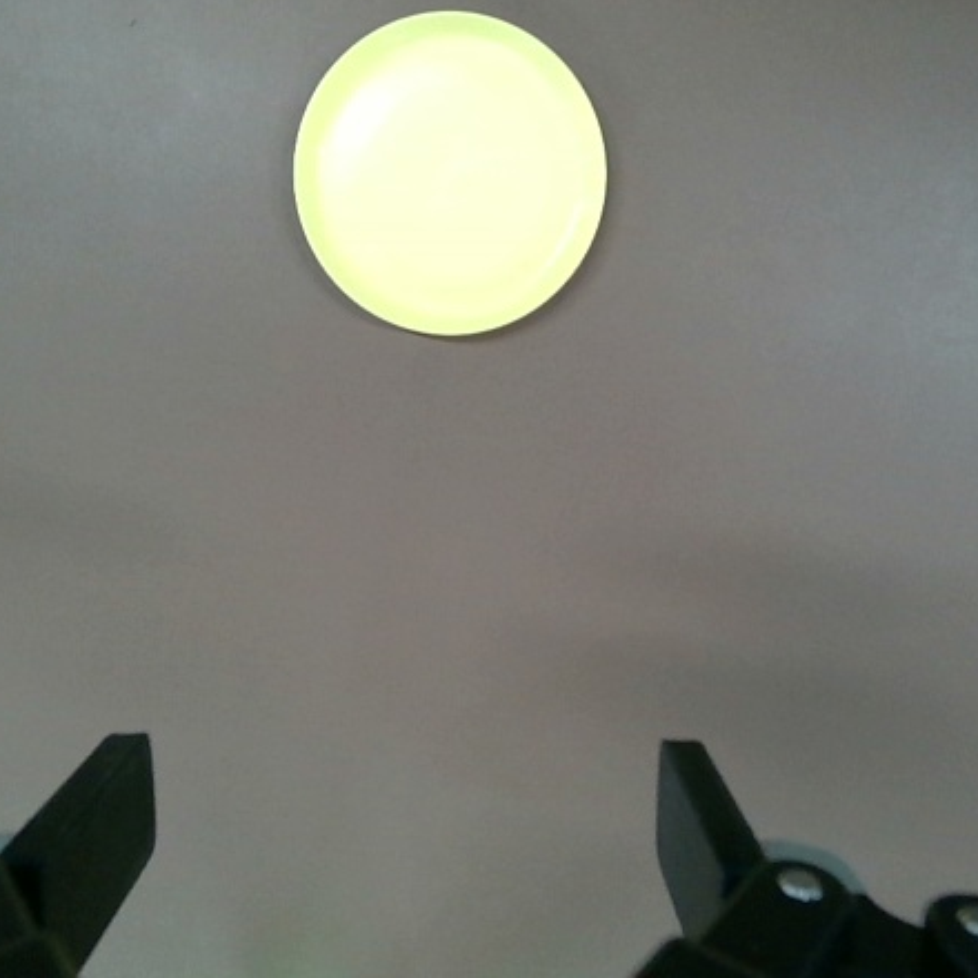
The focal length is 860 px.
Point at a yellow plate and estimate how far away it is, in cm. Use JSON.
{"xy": [450, 154], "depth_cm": 51.5}
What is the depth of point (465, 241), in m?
0.52
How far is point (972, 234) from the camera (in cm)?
51.8
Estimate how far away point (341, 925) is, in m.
0.61
